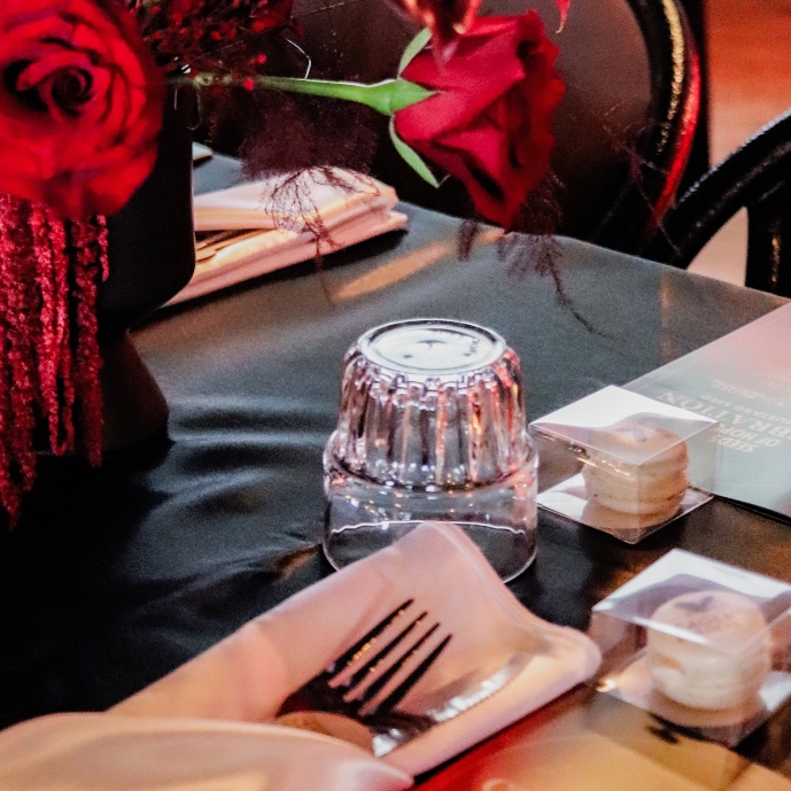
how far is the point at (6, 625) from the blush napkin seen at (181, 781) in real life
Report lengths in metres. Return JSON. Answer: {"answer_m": 0.17}
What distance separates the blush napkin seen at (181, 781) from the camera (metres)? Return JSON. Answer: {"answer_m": 1.03}
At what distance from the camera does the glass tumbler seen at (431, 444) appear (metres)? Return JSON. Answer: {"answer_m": 1.21}
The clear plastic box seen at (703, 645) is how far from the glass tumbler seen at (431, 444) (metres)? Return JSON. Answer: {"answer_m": 0.16}
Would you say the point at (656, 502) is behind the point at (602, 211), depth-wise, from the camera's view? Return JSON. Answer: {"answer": false}
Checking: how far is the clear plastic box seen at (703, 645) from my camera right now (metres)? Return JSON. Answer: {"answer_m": 1.10}
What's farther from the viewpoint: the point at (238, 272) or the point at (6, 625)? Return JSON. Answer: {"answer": "point at (238, 272)"}
